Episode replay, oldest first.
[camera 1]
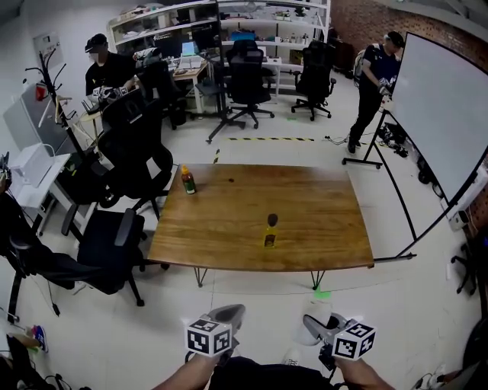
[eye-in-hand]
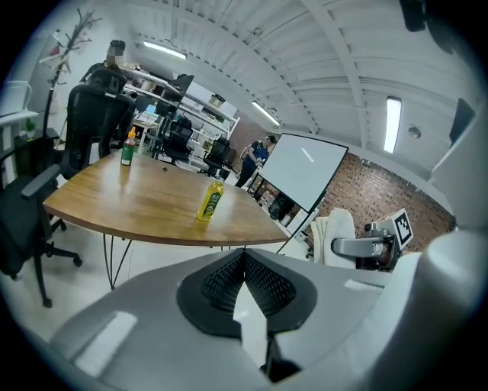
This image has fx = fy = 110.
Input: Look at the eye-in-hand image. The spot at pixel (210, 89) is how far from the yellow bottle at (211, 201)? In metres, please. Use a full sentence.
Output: The distance from the yellow bottle at (211, 201) to the spot at pixel (210, 89) is 4.41m.
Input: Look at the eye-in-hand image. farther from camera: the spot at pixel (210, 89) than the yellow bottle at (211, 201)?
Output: yes
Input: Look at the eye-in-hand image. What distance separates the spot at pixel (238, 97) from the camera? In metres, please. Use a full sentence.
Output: From where the picture was taken, the spot at pixel (238, 97) is about 3.33m away.
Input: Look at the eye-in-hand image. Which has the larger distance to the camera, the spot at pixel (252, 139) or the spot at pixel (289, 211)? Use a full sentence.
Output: Looking at the spot at pixel (252, 139) and the spot at pixel (289, 211), the one further back is the spot at pixel (252, 139).
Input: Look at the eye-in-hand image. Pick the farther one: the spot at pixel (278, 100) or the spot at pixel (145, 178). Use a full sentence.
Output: Measured from the camera, the farther of the spot at pixel (278, 100) and the spot at pixel (145, 178) is the spot at pixel (278, 100).
